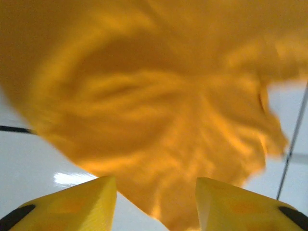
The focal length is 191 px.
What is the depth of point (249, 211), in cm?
6.5
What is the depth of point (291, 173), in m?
0.23
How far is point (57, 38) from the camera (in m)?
0.13
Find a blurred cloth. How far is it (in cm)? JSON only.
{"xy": [158, 110], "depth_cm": 15.7}
